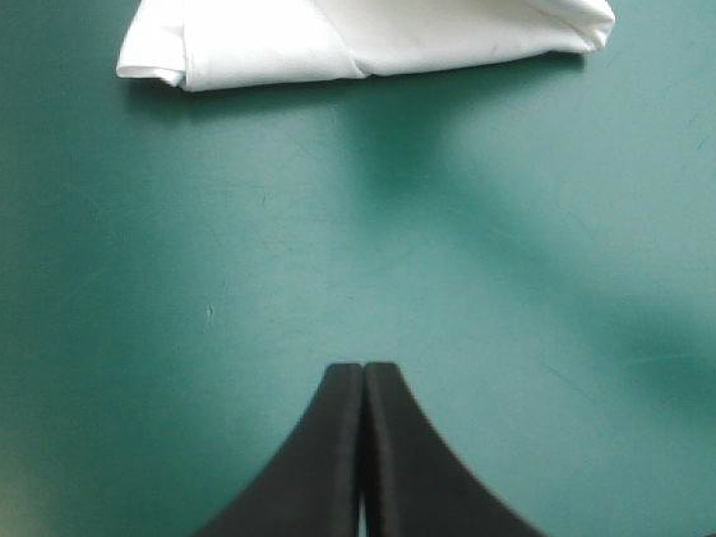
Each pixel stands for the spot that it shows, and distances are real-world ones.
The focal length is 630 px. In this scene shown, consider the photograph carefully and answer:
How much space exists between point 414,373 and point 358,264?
0.219 feet

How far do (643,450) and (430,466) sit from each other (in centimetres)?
30.7

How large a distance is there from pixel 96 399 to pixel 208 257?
89 millimetres

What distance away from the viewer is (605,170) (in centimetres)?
39.8

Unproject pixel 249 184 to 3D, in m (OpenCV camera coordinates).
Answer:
(-0.062, -0.048, 0.358)

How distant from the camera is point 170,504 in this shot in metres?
0.301

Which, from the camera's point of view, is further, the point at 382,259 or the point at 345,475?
the point at 382,259

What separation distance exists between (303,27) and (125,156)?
0.426 ft

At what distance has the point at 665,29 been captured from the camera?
446 mm

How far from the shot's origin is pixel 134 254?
13.22 inches

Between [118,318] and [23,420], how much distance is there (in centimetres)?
6.1

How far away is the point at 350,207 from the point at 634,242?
17.5 cm

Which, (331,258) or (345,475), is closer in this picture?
(345,475)

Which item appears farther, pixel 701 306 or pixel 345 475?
pixel 701 306

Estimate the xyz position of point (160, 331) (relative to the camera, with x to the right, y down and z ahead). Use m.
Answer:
(-0.101, 0.032, 0.325)

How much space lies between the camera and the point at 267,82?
1.217 ft

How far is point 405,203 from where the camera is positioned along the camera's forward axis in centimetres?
36.9

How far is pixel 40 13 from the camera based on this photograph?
1.228 feet

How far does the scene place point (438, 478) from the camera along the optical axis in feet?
0.259

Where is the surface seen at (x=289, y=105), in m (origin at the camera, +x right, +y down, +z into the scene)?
(-0.042, -0.099, 0.379)

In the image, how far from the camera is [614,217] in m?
0.388
